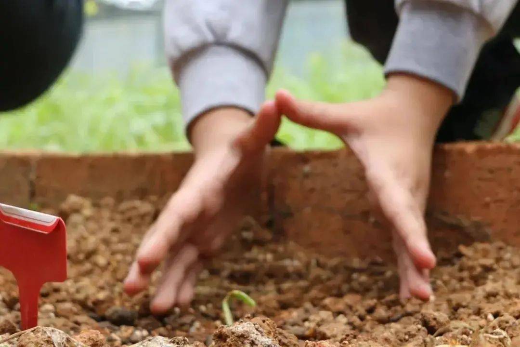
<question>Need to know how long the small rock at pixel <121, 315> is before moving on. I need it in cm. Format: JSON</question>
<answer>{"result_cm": 2.1}</answer>
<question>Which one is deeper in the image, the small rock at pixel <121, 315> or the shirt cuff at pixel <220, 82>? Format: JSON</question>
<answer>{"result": "shirt cuff"}</answer>
